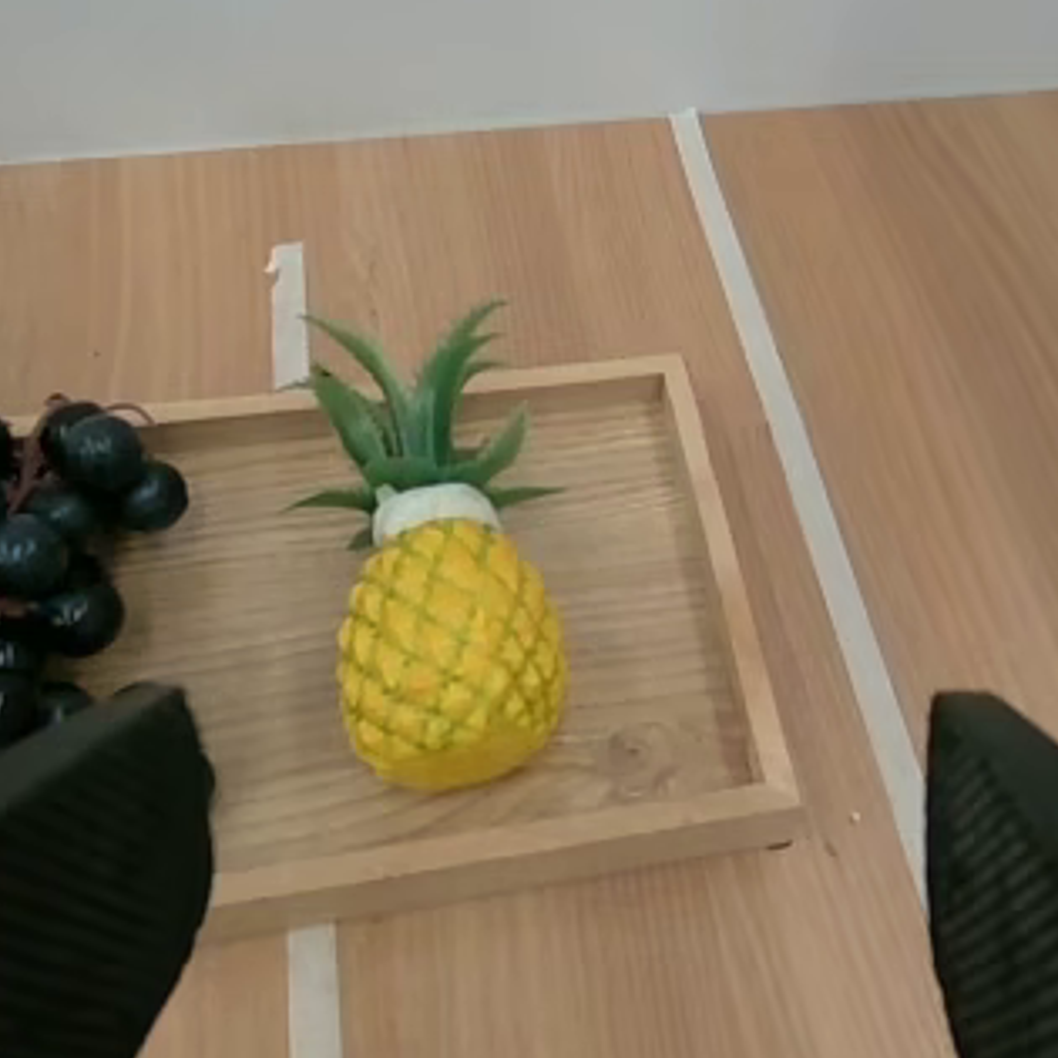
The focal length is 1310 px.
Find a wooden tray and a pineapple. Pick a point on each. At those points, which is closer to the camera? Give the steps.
Wooden tray: at (663, 767), depth ≈ 36.3 cm
Pineapple: at (448, 633), depth ≈ 31.9 cm
Comparison: 31.9 < 36.3
Closer to the camera: pineapple
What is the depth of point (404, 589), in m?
0.328
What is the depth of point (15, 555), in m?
0.326
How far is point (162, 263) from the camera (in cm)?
47.7
